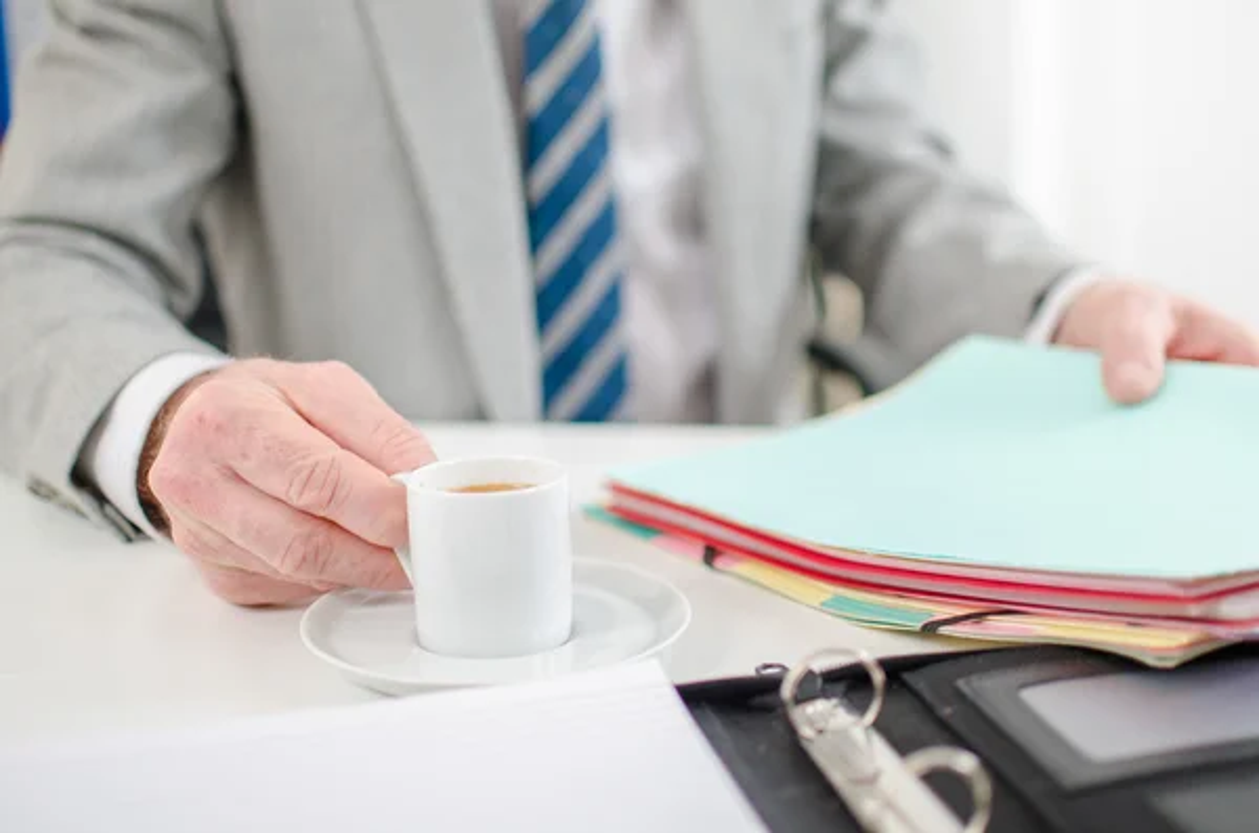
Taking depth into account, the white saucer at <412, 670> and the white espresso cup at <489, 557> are 4 centimeters apart.
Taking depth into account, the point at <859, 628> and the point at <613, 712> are 13 centimeters apart.
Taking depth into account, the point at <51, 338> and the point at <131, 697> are 24 centimeters apart.
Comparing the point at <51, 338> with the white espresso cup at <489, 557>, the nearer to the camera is the white espresso cup at <489, 557>.
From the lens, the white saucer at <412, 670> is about 55 centimeters away.
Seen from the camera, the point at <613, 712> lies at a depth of 50 centimeters.
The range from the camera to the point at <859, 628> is 61 centimeters.
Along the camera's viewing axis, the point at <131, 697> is 56 centimeters out.
